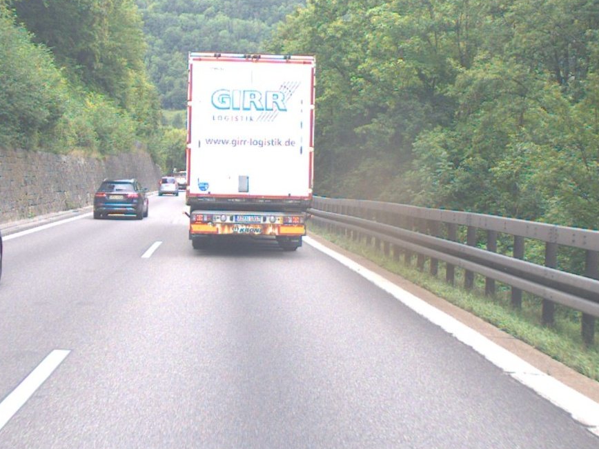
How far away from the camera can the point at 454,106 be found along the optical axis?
52.8 meters

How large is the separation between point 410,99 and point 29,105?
23.2 metres

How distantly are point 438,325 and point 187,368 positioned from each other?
13.2 ft

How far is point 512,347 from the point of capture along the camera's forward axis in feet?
36.5

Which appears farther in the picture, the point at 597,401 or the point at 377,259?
the point at 377,259

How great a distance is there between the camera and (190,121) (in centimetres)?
2160

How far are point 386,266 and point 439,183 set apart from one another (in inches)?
1009

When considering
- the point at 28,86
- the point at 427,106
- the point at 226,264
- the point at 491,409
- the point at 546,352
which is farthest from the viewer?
the point at 427,106

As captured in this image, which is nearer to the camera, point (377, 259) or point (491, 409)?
point (491, 409)

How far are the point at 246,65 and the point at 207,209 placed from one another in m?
3.03

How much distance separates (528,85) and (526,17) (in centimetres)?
328

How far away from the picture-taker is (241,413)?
7.50m

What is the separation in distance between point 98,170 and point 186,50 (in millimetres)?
44711

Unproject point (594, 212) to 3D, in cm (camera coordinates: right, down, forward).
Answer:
(723, -28, 2759)

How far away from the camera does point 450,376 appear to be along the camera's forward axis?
911 centimetres

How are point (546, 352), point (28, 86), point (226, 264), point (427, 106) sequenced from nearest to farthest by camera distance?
point (546, 352) → point (226, 264) → point (28, 86) → point (427, 106)

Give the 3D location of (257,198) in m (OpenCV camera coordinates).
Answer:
(-0.84, -0.48, 21.74)

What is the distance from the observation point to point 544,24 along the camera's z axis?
132 ft

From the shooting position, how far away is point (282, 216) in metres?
22.0

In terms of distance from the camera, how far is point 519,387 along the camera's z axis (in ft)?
28.6

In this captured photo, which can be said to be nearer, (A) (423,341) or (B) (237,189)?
(A) (423,341)

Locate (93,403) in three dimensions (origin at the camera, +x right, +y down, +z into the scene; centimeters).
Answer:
(-144, 119, 778)

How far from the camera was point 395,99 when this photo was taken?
5870cm
